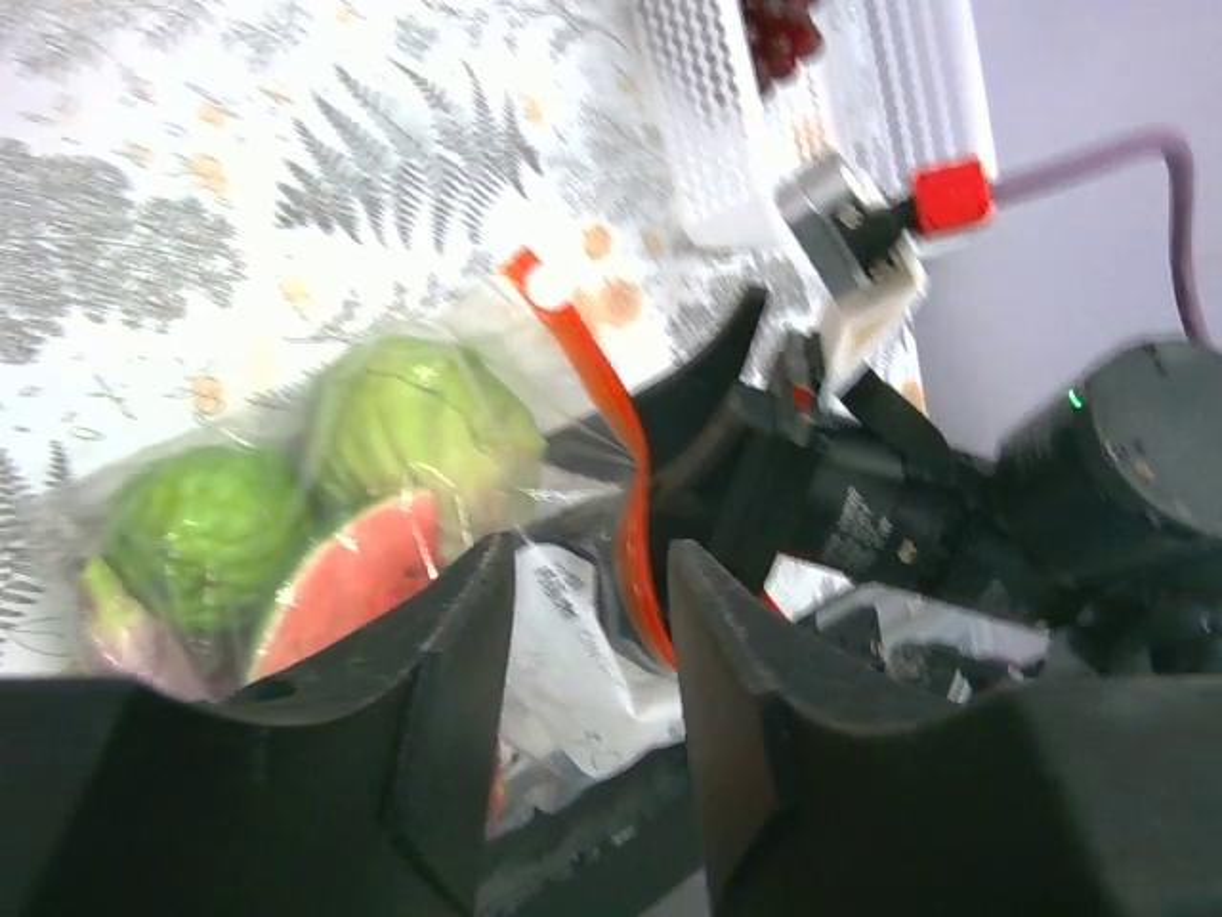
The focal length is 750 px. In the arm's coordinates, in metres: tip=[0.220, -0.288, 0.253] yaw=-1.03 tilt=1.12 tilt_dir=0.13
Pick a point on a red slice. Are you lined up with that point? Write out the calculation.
Red slice: pixel (371, 564)
Going straight down, the gripper lands at: (350, 544)
Error right in the image ≈ 0.007 m
Error up in the image ≈ -0.006 m
Image right, in the arm's axes = (cos(yaw), sin(yaw)) = (cos(-1.03), sin(-1.03)) = (0.515, -0.857)
Image up, in the arm's axes = (-sin(yaw), cos(yaw)) = (0.857, 0.515)
Move = error right · image right + error up · image up = 0.007 · (0.515, -0.857) + (-0.006) · (0.857, 0.515) = (-0.002, -0.009) m
Goal = tip + move = (0.220, -0.288) + (-0.002, -0.009) = (0.218, -0.297) m
Length of the move = √((-0.002)² + (-0.009)²) = 0.009 m
Lined up (within 0.02 m)? 0.009 < 0.02, so yes
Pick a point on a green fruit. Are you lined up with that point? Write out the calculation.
Green fruit: pixel (205, 530)
Going straight down, the gripper lands at: (350, 544)
Error right in the image ≈ -0.034 m
Error up in the image ≈ 0.004 m
Image right, in the arm's axes = (cos(yaw), sin(yaw)) = (cos(-1.03), sin(-1.03)) = (0.515, -0.857)
Image up, in the arm's axes = (-sin(yaw), cos(yaw)) = (0.857, 0.515)
Move = error right · image right + error up · image up = -0.034 · (0.515, -0.857) + 0.004 · (0.857, 0.515) = (-0.014, 0.031) m
Goal = tip + move = (0.220, -0.288) + (-0.014, 0.031) = (0.206, -0.257) m
Length of the move = √((-0.014)² + 0.031²) = 0.034 m
Lined up (within 0.02 m)? 0.034 ≥ 0.02, so no
